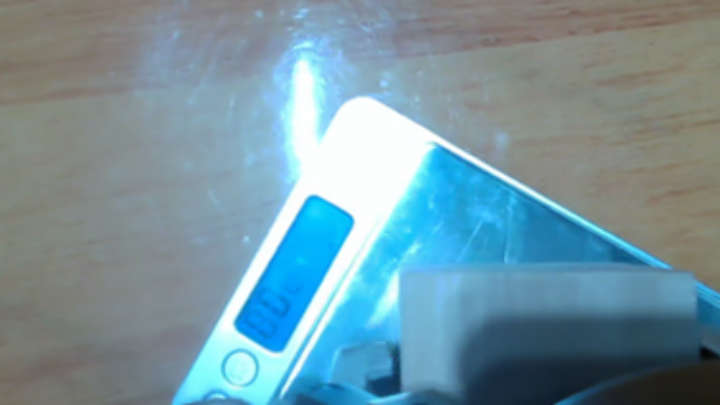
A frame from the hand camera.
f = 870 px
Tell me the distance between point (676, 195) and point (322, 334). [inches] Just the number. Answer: 4
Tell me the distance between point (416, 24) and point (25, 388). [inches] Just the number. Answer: 6
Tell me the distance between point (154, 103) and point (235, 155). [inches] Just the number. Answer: 1
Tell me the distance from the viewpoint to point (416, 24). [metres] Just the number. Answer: 0.26
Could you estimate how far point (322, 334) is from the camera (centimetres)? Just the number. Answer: 24
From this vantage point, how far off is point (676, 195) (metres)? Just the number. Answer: 0.25
